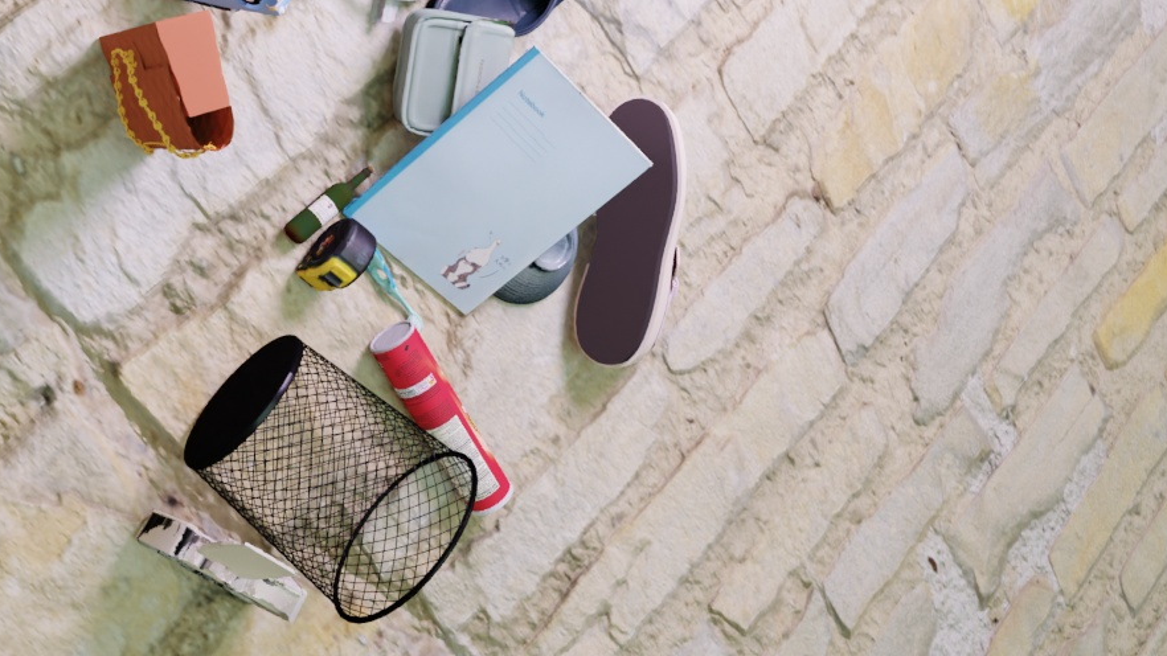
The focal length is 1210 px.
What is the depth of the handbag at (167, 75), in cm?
100.3
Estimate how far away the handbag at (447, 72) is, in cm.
118.4
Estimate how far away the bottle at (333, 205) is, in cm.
116.8
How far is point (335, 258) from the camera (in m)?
1.13
